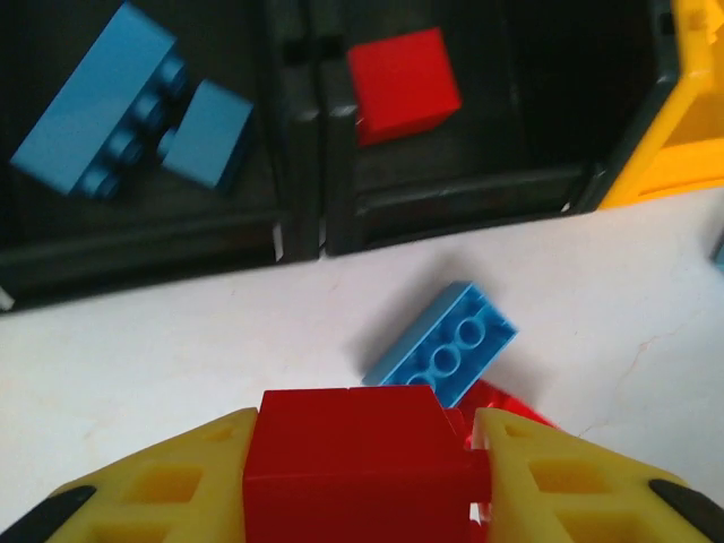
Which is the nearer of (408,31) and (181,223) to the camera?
(181,223)

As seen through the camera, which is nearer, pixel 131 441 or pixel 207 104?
pixel 207 104

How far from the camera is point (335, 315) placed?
200 millimetres

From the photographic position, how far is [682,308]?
24.0 cm

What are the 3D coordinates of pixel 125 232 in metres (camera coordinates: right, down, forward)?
(-0.076, -0.012, 0.141)

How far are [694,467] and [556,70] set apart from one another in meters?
0.226

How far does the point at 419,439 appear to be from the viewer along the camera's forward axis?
0.079m

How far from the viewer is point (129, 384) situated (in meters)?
0.182

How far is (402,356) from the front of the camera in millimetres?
184

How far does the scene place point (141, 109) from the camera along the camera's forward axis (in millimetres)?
153

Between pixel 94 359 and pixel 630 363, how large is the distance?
0.257 m

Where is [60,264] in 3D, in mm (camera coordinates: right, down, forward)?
(-96, -2, 140)

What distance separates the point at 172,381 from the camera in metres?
0.185

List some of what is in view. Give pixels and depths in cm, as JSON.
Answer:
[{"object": "red lego", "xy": [341, 434], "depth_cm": 7.9}]

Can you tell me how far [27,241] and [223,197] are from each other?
0.075 meters

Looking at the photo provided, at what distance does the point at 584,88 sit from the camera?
173 mm

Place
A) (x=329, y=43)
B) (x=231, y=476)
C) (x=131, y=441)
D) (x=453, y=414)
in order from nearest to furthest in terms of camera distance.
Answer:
1. (x=231, y=476)
2. (x=453, y=414)
3. (x=329, y=43)
4. (x=131, y=441)

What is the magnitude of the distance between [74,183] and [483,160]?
16.7 centimetres
